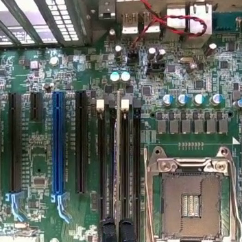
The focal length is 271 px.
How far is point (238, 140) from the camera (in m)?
0.233
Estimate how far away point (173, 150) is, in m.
0.237
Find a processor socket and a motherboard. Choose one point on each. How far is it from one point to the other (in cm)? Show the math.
Processor socket: at (193, 203), depth ~ 23.5 cm
Motherboard: at (48, 75), depth ~ 24.8 cm
Gap in the image plane ~ 17.2 cm
Depth gap = 24.8 - 23.5 = 1.3 cm
Straight-line distance = sqrt(gap in the image plane**2 + depth gap**2) = sqrt(17.2**2 + 1.3**2) = 17.2 cm
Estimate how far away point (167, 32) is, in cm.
22.1
